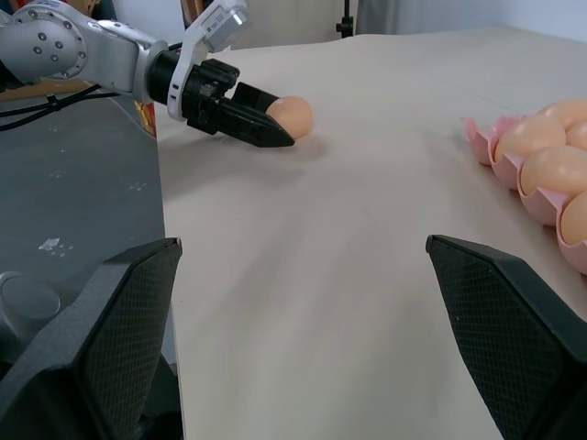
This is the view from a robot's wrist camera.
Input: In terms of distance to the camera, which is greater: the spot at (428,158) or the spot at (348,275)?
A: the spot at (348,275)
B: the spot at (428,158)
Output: B
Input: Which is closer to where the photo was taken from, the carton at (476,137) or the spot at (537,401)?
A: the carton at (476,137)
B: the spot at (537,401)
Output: B
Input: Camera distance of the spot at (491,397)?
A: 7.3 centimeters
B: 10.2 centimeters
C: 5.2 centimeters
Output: A
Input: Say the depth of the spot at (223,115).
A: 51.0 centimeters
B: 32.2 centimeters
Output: B
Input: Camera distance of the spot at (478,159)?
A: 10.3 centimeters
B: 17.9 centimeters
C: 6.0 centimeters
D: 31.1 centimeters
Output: D
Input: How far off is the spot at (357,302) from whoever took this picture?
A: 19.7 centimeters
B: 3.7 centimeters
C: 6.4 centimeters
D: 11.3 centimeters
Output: A
